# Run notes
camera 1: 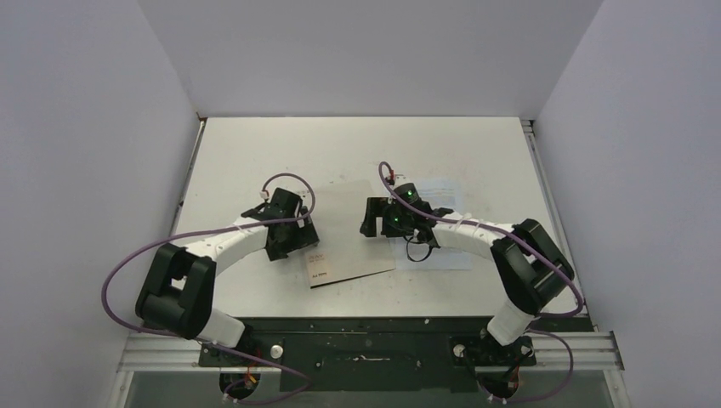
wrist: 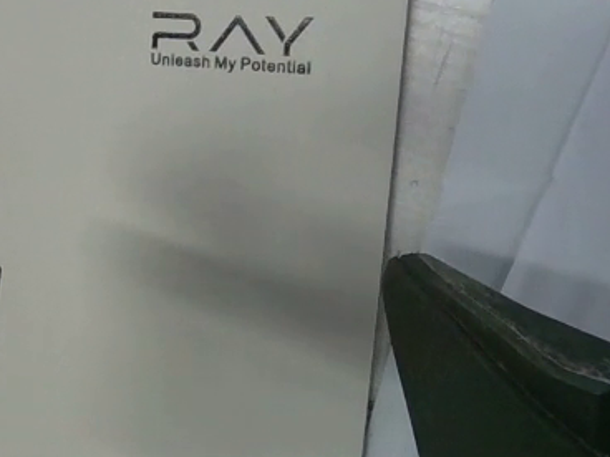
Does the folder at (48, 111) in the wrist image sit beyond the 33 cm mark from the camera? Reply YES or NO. NO
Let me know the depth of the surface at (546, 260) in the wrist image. Roughly 16.8 cm from the viewpoint.
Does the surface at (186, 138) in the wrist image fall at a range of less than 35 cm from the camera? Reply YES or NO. YES
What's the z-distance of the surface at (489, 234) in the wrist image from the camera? 17.0 cm, roughly.
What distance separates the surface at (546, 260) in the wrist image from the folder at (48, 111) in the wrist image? My estimate is 13.5 cm.
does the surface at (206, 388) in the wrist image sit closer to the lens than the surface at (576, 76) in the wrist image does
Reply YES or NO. NO
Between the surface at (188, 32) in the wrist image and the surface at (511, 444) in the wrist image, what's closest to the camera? Pretty sure it's the surface at (511, 444) in the wrist image.
